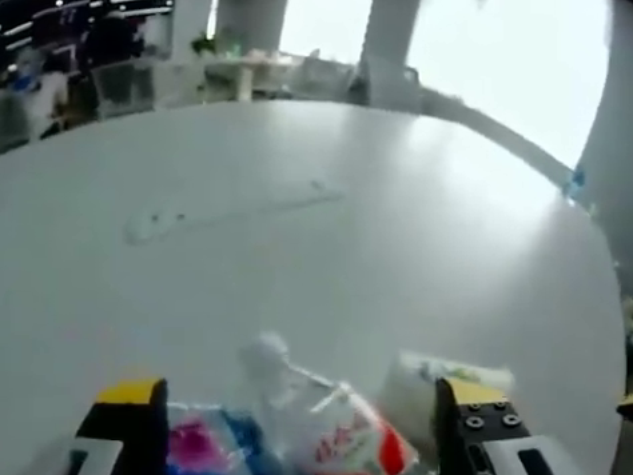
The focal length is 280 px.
If you measured straight from the red label at 335,454 to the point at 243,27 with a ruler, what would you get? I need it in mm. No need to be exact. Reply in plain English.
=> Straight-line distance, the red label at 335,454 to the point at 243,27: 5894mm.
What is the depth value of the red label at 335,454? I need it in mm. No need to be exact. Answer in a sentence.
=> The red label at 335,454 lies at roughly 102mm from the camera.
What's the distance from my viewpoint to the paper cup at 429,374? I need it in mm. No need to be exact. Answer in a sentence.
=> The photo places the paper cup at 429,374 at a depth of 142mm.
Estimate depth: the white table at 262,216. I need it in mm. No need to be exact. Answer in a sentence.
=> The distance between the lens and the white table at 262,216 is 324mm.
